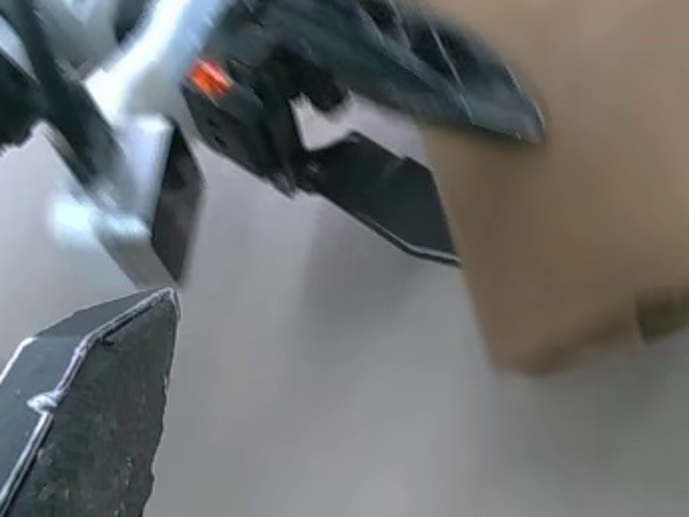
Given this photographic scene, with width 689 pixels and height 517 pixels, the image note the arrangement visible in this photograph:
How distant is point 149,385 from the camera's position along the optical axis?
92 millimetres

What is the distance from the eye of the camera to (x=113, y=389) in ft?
0.267

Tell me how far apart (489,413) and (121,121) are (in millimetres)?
132

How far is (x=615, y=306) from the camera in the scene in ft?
0.593

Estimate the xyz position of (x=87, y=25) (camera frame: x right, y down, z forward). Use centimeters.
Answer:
(-8.1, -7.3, 24.7)

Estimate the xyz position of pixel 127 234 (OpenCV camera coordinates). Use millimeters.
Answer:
(-57, -6, 210)

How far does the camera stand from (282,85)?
224 mm

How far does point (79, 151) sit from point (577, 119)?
13.4 centimetres

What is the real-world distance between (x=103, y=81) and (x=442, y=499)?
15.2 cm

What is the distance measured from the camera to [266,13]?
21.0cm

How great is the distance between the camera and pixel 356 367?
25.6 cm

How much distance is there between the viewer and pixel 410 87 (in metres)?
0.189

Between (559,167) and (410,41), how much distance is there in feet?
0.158

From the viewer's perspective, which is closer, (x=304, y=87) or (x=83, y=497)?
(x=83, y=497)

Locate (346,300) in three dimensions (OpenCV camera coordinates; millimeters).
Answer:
(1, 14, 268)

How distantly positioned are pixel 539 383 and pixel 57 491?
6.76 inches

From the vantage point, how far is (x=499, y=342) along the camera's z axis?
0.657ft

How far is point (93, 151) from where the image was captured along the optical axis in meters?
0.219

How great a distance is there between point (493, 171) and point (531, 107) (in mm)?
19

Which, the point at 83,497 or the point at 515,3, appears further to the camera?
the point at 515,3
